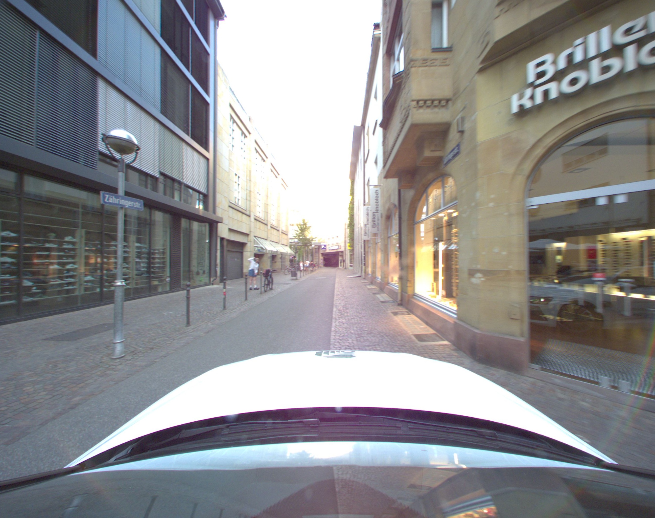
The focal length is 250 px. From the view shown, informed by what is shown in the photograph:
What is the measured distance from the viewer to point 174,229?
11725mm

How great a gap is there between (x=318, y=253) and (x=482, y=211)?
56.5m

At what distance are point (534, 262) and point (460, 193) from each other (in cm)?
1540

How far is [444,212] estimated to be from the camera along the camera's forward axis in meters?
5.58

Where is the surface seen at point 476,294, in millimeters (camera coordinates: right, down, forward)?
(2131, 538, 3604)

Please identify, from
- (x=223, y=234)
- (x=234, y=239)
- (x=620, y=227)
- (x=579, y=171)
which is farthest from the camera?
(x=234, y=239)

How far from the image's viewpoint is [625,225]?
6.78 metres

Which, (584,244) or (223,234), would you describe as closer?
(584,244)

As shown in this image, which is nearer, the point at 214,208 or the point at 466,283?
the point at 466,283

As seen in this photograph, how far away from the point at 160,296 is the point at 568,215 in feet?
58.1

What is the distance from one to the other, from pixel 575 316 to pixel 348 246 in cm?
3040

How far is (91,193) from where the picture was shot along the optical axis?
27.3ft

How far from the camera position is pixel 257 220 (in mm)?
23767

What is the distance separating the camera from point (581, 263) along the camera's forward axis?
26.0 feet

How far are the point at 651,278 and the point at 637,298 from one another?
0.82 ft

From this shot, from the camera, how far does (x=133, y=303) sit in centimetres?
884

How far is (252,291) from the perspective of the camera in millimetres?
12564

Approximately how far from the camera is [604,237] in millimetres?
7457

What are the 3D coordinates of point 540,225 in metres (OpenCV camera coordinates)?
(11.74, -1.78, 13.79)

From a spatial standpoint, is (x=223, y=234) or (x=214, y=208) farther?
(x=223, y=234)

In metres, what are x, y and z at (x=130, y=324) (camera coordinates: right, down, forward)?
(-4.97, 1.62, 6.04)

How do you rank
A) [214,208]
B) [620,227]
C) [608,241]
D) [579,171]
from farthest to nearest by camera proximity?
[214,208], [608,241], [620,227], [579,171]

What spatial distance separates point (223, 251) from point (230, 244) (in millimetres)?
2073
